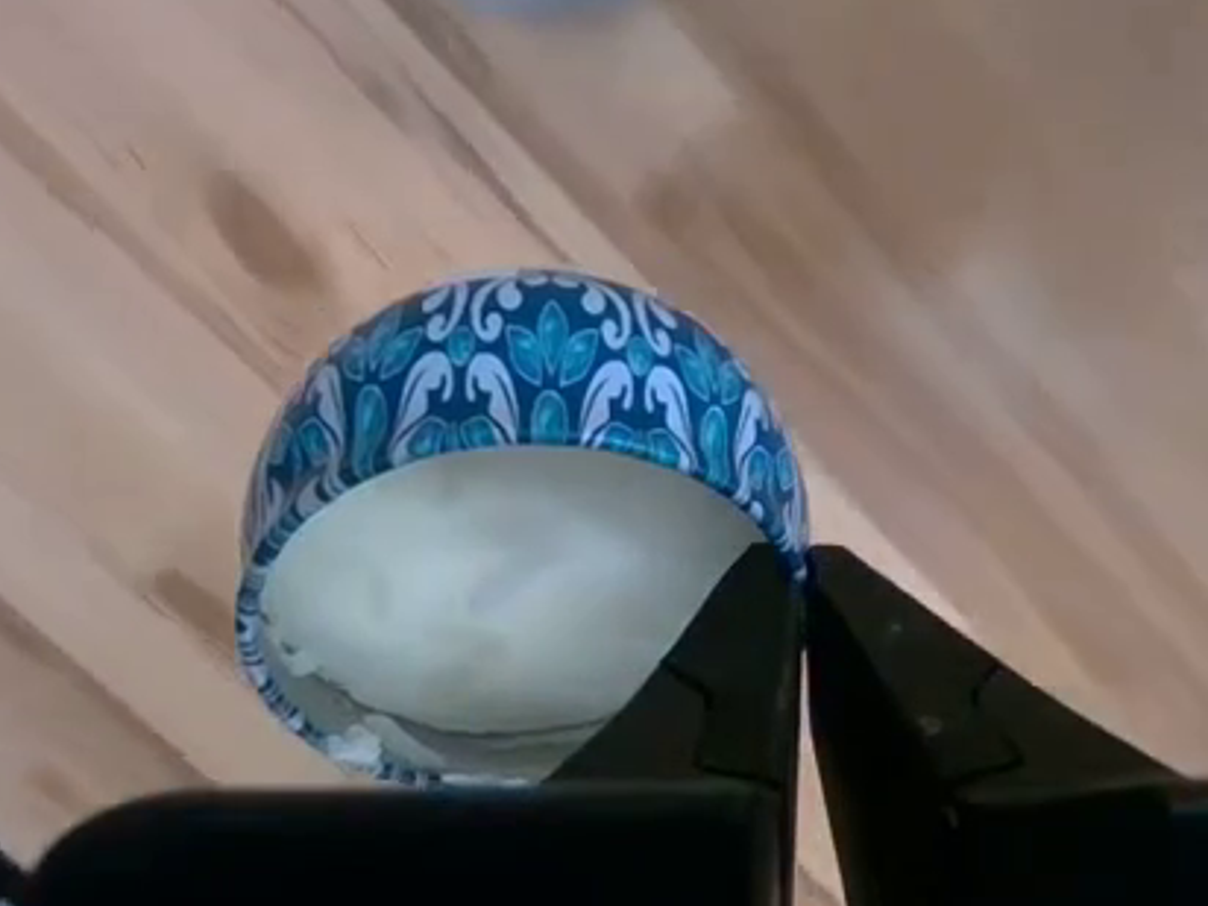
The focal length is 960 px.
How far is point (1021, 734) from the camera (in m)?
0.064
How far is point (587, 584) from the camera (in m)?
0.115
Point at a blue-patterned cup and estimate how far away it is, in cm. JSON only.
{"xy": [538, 356], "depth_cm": 9.5}
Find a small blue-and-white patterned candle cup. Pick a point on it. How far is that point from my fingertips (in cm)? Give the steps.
Where the fingertips would meet: at (815, 582), depth ≈ 10.9 cm
Small blue-and-white patterned candle cup: at (523, 470), depth ≈ 10.6 cm
Forward = object depth - fingertip depth = 10.6 - 10.9 = -0.3 cm
Right of the fingertips ≈ -3.3 cm
Down from the fingertips ≈ -1.3 cm
Distance = √(forward² + right² + down²) = √((-0.3)² + (-3.3)² + (-1.3)²) = 3.6 cm
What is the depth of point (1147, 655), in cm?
25.0
